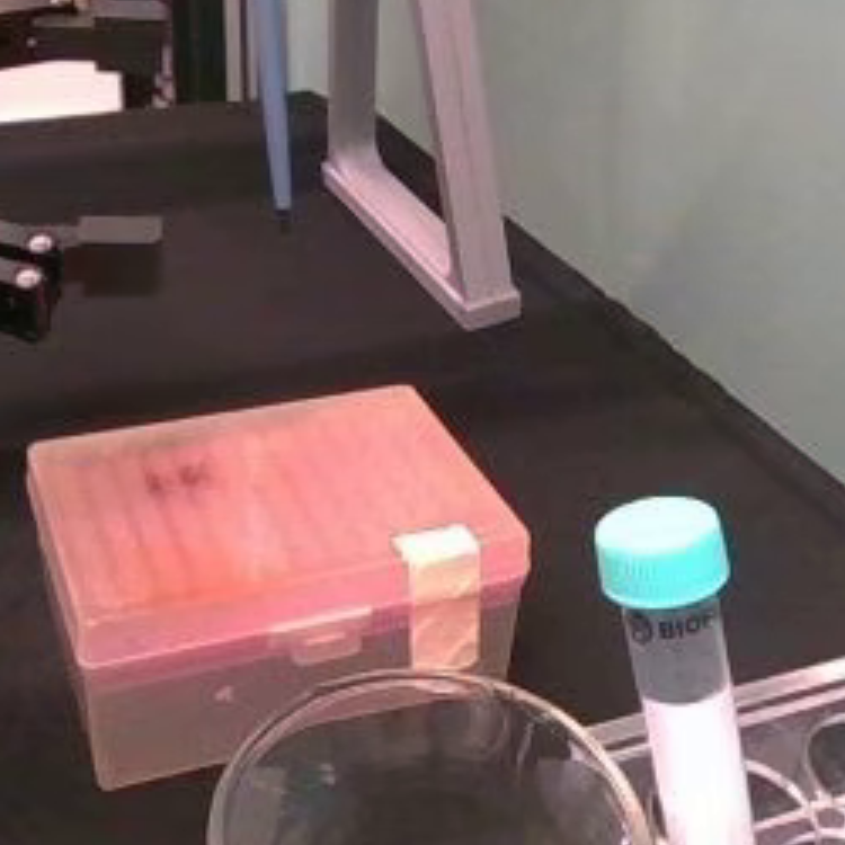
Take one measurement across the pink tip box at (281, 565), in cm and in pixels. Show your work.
True size ~ 12.0 cm
Opposite edges: (59, 619), (513, 510)
Size in the image = sqrt((513 - 59)**2 + (619 - 510)**2) = 467 px
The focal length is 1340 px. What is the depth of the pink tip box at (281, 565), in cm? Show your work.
Depth = focal length * true size / size in the image = 1340 * 12.0 / 467 = 34.4 cm
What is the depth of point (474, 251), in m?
0.546
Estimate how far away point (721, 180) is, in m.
0.921
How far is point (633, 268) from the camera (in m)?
1.043
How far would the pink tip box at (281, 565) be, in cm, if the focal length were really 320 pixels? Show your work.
Depth = focal length * true size / size in the image = 320 * 12.0 / 467 = 8.2 cm
